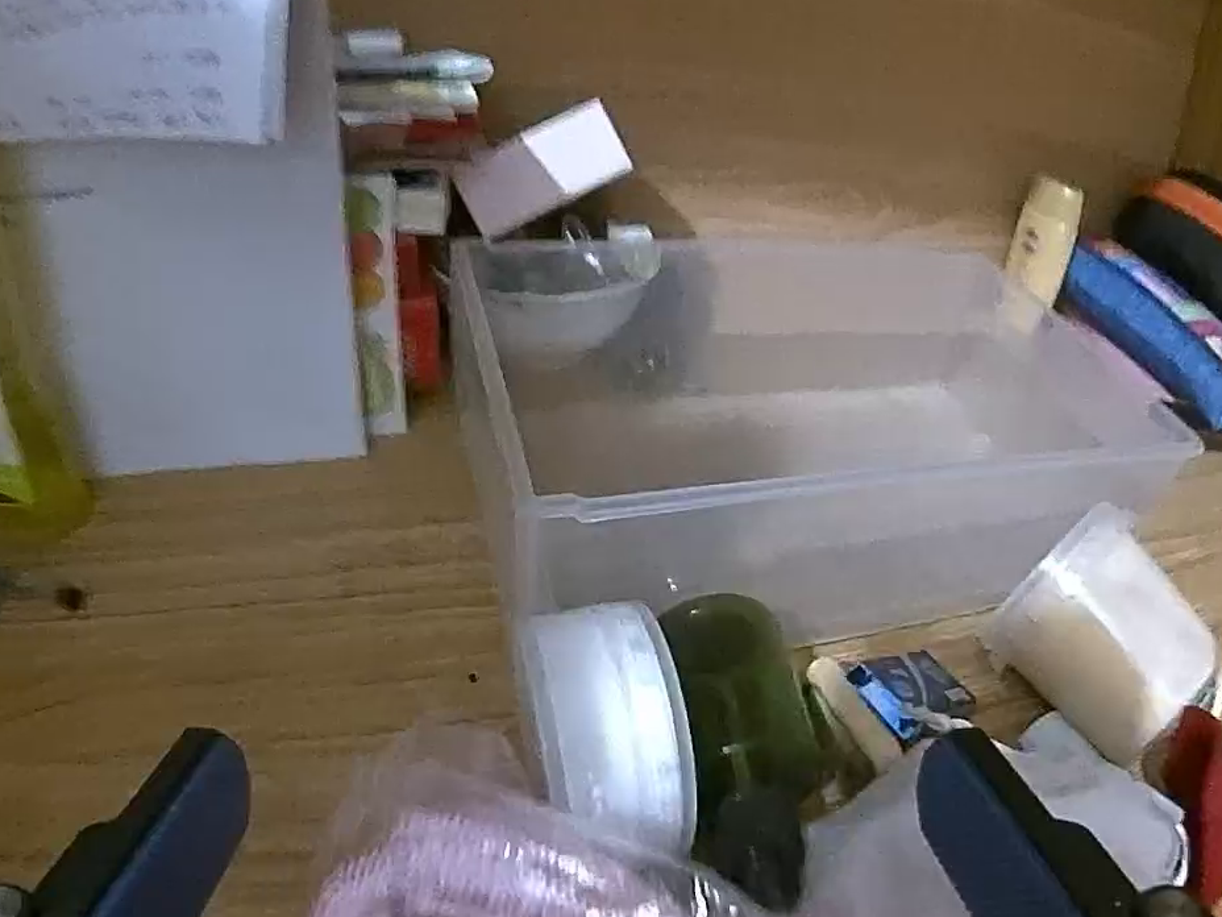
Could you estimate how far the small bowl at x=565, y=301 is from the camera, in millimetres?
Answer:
Around 316 millimetres
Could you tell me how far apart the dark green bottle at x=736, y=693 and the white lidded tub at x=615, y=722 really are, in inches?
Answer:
Around 1.9 inches
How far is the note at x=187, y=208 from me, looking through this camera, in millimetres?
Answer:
Around 240 millimetres
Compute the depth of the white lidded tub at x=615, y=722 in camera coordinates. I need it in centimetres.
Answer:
Around 15.7 centimetres
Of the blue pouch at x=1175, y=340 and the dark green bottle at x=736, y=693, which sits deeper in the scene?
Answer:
The blue pouch
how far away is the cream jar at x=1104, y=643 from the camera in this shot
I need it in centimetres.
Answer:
Around 19.4 centimetres
